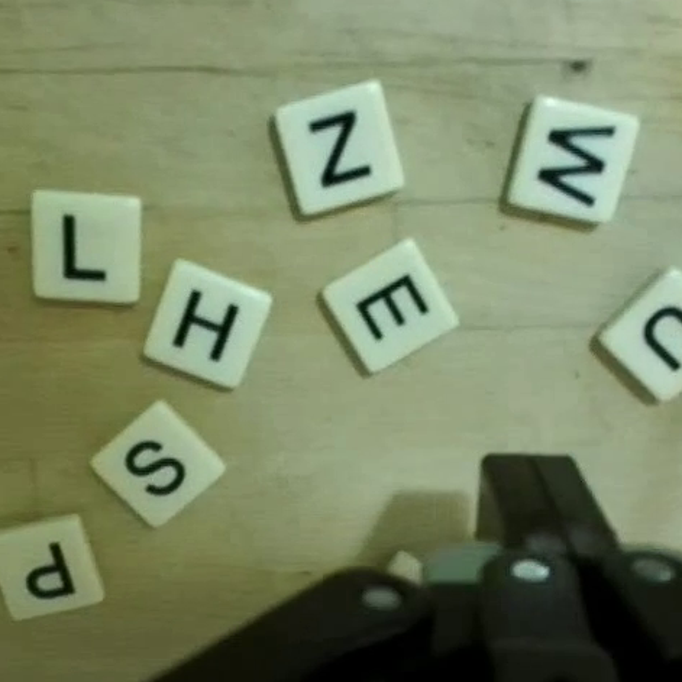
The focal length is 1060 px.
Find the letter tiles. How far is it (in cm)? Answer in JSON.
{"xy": [390, 306], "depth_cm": 19.1}
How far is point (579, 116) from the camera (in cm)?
18.2
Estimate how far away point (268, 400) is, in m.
0.199
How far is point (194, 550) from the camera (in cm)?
20.9
